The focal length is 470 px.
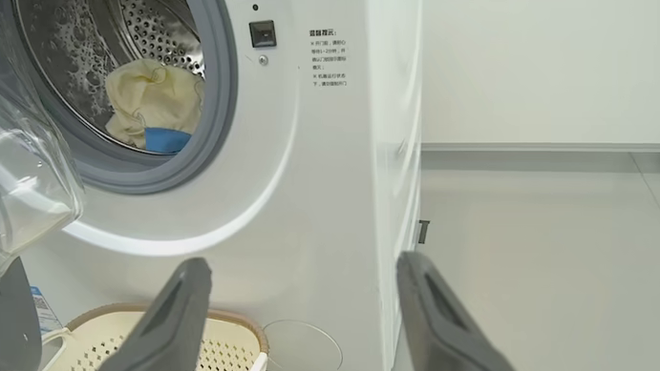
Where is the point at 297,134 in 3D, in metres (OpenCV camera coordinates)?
(-0.030, -0.045, 0.424)

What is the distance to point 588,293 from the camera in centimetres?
74.5

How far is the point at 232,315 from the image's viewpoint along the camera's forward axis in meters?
0.567

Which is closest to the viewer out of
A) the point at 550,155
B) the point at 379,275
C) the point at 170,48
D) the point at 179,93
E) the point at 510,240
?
the point at 379,275

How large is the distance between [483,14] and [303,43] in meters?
0.675

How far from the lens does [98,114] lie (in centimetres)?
59.8

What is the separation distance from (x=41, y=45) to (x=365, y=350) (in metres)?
0.549

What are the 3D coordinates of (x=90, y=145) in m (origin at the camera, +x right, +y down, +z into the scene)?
(-0.293, -0.049, 0.558)

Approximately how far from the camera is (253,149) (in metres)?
0.465

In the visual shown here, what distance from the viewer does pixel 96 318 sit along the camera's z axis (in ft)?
1.955

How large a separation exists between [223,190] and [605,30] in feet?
2.636

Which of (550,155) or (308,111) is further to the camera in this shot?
(550,155)

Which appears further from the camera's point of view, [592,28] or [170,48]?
[592,28]

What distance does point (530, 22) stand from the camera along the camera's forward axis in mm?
926

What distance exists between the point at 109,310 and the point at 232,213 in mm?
244

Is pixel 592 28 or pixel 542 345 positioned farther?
pixel 592 28

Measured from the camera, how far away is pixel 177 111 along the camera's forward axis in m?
0.572

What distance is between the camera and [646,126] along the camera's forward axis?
3.223ft

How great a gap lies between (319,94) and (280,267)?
209mm

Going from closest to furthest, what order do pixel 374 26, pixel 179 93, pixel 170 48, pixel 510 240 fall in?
pixel 374 26 < pixel 179 93 < pixel 170 48 < pixel 510 240

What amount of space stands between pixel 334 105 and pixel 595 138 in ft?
2.703

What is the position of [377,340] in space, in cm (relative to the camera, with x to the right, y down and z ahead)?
(5.4, 17.9, 53.8)

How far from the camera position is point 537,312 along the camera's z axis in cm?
71.6
